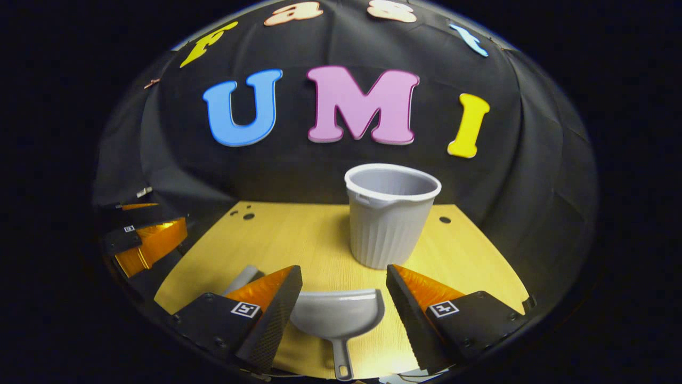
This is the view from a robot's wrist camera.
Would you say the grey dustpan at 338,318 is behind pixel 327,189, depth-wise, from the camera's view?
no
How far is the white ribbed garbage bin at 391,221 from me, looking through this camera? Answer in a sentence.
From the lens, the white ribbed garbage bin at 391,221 is about 30.7 cm away.
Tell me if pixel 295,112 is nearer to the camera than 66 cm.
yes
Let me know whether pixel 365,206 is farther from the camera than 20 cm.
yes
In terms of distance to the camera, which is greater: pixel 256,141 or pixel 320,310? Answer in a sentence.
Measured from the camera, the farther of pixel 256,141 and pixel 320,310 is pixel 256,141.
